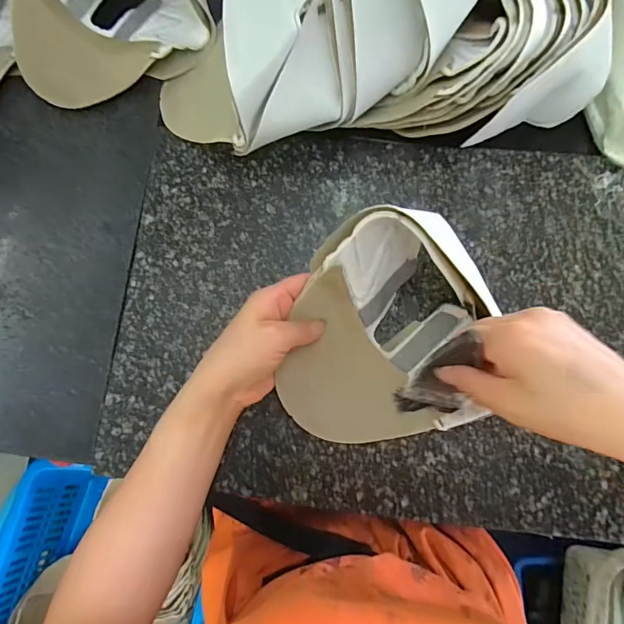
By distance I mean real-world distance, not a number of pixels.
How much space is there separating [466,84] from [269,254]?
0.22 m

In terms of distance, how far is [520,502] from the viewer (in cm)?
36.8

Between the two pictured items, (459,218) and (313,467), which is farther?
(459,218)

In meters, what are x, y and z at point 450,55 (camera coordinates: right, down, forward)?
(0.114, -0.213, 0.356)

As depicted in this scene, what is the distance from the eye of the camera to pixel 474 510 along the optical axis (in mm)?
367

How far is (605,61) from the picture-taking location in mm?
380

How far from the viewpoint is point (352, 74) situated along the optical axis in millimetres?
348

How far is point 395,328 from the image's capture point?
0.40 m

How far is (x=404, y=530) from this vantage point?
0.41 m

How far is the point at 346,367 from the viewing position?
369 millimetres

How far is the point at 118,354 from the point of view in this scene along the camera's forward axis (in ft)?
1.29

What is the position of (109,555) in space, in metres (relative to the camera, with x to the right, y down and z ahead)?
(-0.144, 0.172, 0.295)

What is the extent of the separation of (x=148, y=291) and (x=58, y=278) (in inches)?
3.64

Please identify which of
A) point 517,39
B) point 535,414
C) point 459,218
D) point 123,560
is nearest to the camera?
point 535,414

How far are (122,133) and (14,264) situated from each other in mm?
172

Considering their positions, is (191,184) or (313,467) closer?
(313,467)

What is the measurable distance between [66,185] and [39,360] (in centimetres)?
18.1

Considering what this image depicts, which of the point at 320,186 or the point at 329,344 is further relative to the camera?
the point at 320,186

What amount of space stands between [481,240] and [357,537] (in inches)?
11.91

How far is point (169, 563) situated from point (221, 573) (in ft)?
0.46

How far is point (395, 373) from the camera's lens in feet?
1.23

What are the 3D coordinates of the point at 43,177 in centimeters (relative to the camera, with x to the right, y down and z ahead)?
(-28.2, -14.1, 42.7)

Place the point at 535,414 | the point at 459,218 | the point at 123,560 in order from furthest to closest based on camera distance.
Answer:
the point at 459,218, the point at 123,560, the point at 535,414
